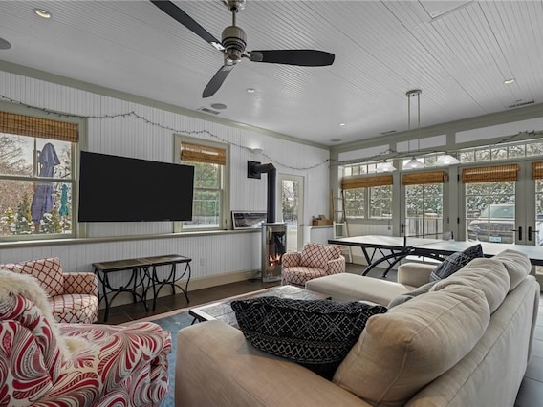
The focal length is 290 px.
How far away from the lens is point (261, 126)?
5.37 meters

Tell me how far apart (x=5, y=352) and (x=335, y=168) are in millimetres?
6506

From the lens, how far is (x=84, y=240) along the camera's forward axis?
345 cm

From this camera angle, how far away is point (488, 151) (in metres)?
4.73

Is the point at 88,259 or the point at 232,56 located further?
the point at 88,259

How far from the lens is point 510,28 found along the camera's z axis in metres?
2.44

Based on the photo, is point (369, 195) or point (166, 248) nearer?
point (166, 248)

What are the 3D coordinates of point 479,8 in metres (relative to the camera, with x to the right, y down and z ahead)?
(1.58, -1.49, 2.21)

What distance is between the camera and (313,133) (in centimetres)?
581

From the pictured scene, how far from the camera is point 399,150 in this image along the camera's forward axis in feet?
18.9

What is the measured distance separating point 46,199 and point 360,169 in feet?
18.6

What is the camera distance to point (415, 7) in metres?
2.20

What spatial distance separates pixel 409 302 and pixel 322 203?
5761mm

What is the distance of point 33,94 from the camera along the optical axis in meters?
3.20

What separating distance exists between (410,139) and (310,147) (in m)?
2.02

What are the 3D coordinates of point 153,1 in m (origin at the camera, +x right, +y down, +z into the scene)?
(-0.61, -1.04, 1.50)

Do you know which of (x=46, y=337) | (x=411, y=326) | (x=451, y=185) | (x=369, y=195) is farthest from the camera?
(x=369, y=195)

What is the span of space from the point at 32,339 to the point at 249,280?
13.5 ft

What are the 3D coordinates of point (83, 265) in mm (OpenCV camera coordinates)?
(-2224, 729, 3465)

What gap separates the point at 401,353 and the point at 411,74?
3.34 meters

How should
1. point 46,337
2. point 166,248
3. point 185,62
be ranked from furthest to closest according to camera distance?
1. point 166,248
2. point 185,62
3. point 46,337

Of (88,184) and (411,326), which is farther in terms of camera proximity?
(88,184)

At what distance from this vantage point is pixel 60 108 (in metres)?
3.37
